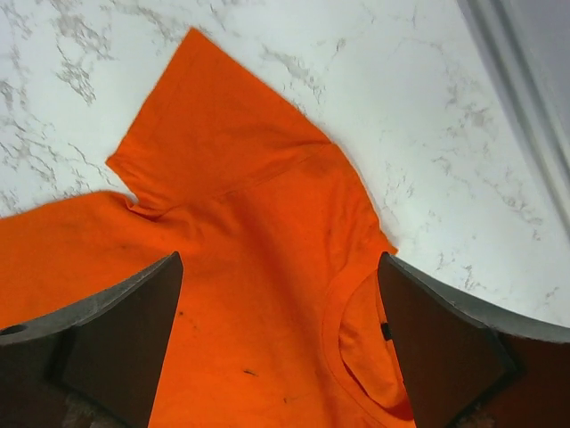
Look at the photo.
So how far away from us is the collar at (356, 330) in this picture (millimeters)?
343
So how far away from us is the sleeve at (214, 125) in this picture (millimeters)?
346
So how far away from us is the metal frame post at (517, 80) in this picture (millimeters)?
327
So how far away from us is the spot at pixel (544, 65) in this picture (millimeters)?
325
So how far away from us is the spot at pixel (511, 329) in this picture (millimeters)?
72
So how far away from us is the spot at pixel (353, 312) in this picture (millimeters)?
340
